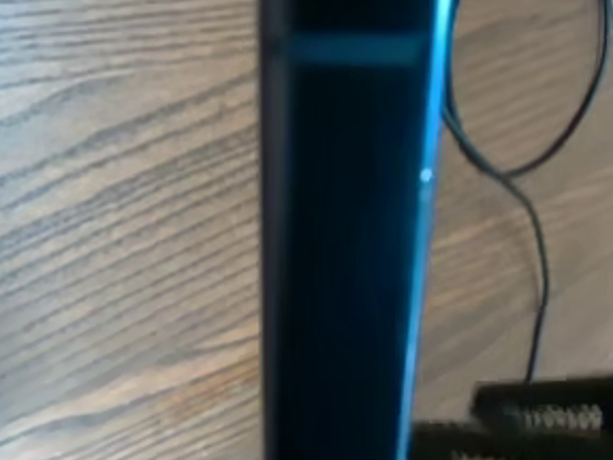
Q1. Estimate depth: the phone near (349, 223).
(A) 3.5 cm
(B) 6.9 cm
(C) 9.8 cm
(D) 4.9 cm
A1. D

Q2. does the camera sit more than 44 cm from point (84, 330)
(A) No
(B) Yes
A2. A

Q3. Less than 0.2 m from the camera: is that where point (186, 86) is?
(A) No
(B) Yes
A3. A

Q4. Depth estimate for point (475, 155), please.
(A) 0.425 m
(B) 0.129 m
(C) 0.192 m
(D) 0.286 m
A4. A

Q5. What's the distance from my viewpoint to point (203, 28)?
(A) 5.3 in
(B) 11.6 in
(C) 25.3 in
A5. B

